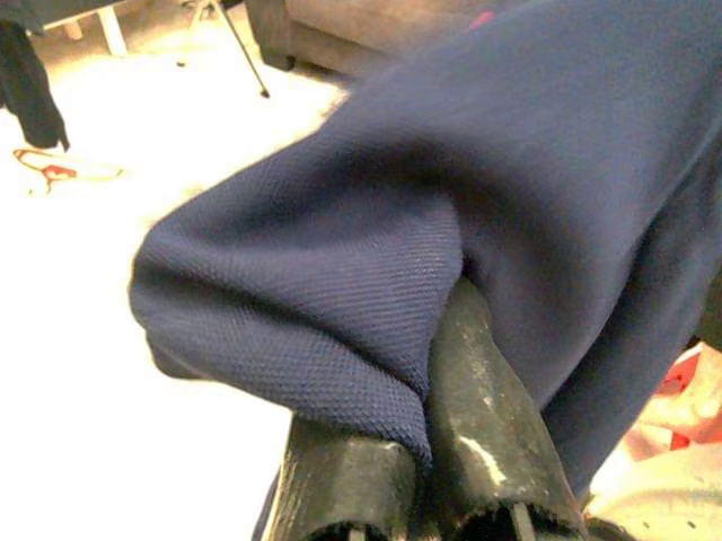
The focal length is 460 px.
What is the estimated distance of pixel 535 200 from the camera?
0.07 m

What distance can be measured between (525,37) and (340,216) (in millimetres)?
44

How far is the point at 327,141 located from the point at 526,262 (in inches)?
1.66

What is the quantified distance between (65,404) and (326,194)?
3.271ft

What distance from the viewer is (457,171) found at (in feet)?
0.23

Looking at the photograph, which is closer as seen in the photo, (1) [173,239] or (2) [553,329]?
(1) [173,239]

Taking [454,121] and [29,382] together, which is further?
[29,382]

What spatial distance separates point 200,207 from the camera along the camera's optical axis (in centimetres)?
6.9

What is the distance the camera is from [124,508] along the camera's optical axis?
2.450 feet

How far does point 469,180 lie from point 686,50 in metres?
0.06

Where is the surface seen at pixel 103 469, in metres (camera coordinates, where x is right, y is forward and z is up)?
(-0.453, 0.784, -0.351)

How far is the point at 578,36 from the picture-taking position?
0.08 metres

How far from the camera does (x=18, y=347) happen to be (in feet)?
3.01

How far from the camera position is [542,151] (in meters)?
0.07

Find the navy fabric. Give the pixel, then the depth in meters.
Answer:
[451, 169], 0.071 meters

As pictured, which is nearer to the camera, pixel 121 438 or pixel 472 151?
pixel 472 151

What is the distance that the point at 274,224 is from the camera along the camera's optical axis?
0.07m

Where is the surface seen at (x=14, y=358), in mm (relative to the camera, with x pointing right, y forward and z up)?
(-699, 902, -183)
